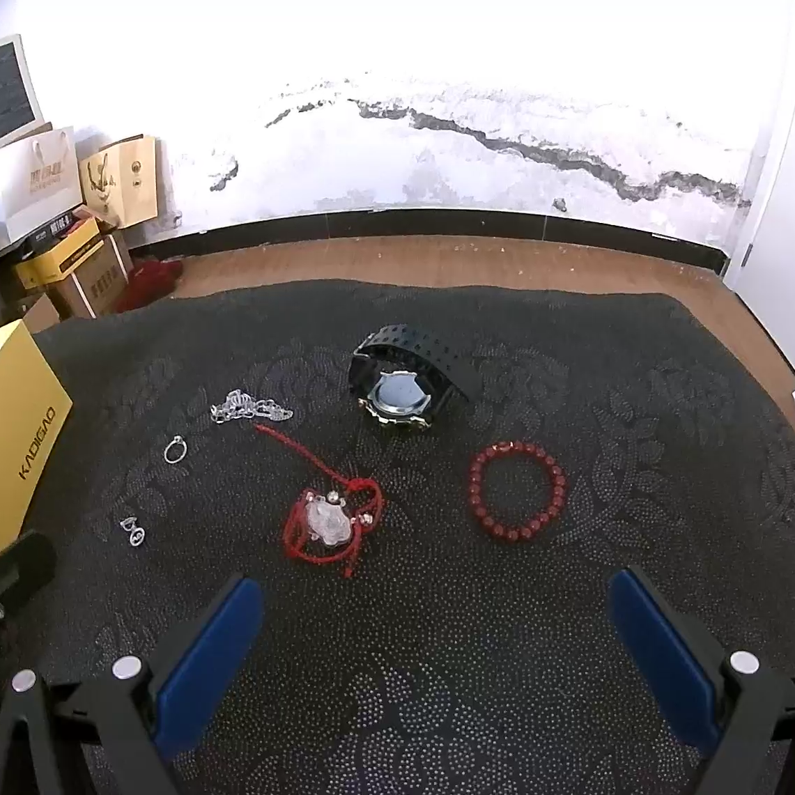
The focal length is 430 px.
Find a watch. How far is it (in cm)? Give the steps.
Position in the image: (391, 359)
Opposite edges: (380, 329), (435, 415)
Apparent span = sqrt((435 - 380)^2 + (415 - 329)^2) = 102 px
Actual span ≈ 6.3 cm
Depth = focal length * actual span / apparent span = 430 * 6.3 / 102 = 26.6 cm
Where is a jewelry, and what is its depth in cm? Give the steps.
Position in the image: (549, 513)
Opposite edges: (468, 491), (566, 491)
Apparent span = 566 - 468 = 98 px
Actual span ≈ 5.9 cm
Depth = focal length * actual span / apparent span = 430 * 5.9 / 98 = 25.9 cm
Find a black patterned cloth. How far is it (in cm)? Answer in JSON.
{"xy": [433, 727], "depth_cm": 17.4}
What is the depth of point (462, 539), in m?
0.235
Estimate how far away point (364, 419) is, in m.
0.287
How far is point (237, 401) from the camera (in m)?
0.291
